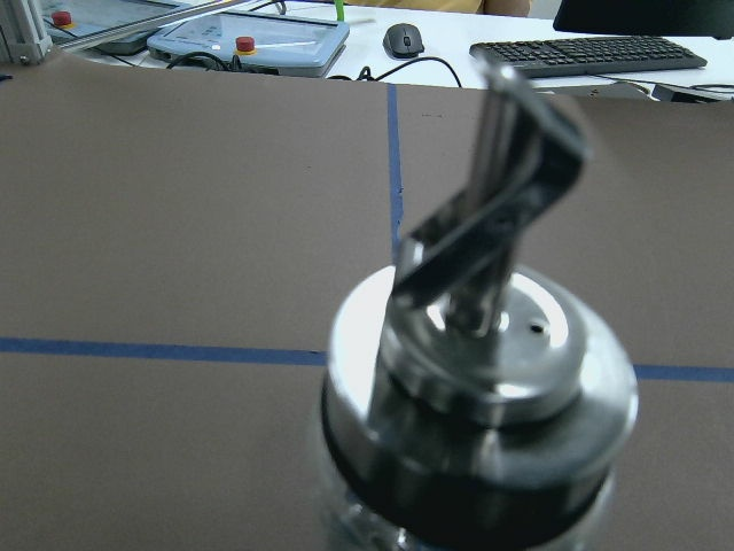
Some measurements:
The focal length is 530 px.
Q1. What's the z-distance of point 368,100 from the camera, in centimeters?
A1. 56.4 centimeters

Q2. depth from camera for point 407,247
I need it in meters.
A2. 0.083 meters

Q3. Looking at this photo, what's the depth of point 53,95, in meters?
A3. 0.519 meters

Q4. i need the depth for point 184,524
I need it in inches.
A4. 8.8 inches

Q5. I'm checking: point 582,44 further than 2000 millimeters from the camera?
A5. no

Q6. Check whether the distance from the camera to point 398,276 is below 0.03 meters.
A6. no

